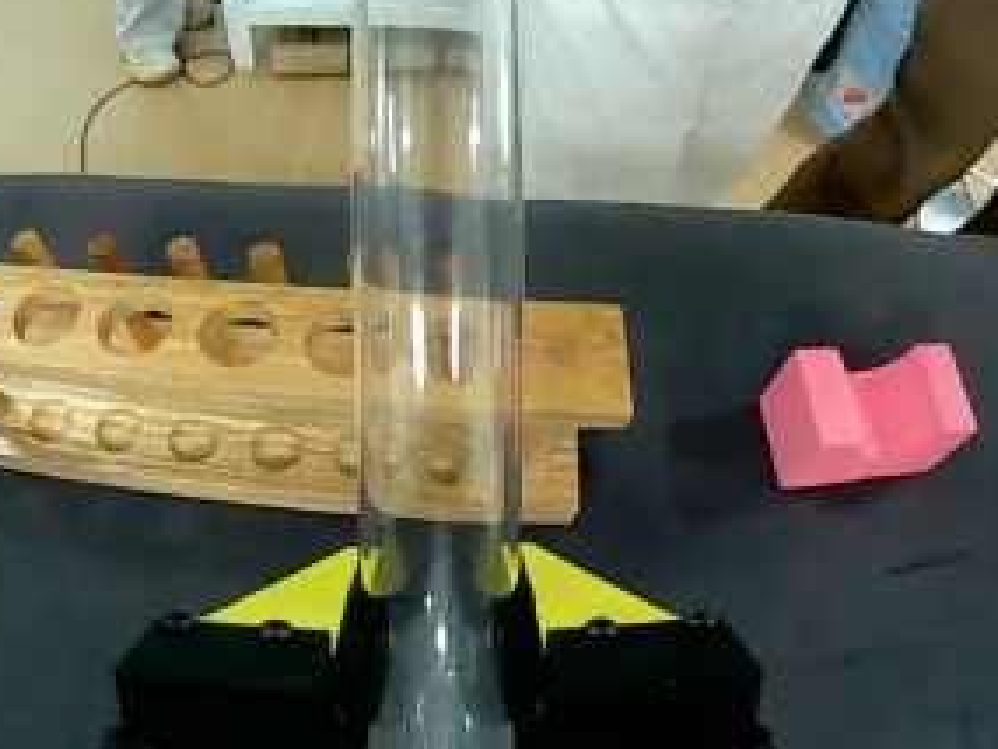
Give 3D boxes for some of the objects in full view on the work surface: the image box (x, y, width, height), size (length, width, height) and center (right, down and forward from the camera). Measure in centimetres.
pink foam block: [760, 343, 217, 147]; [9.0, 4.4, 3.9]; [14.4, 2.4, 26.9] cm

